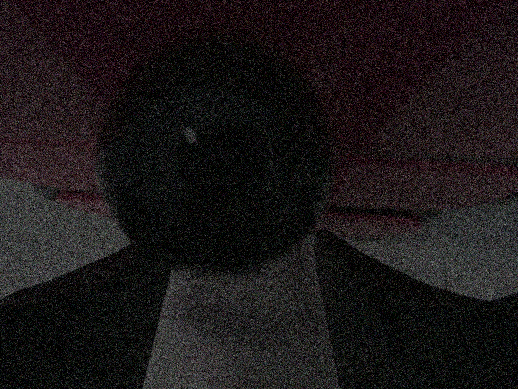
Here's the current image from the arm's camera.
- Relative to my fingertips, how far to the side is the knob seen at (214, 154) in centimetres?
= 0.4 left
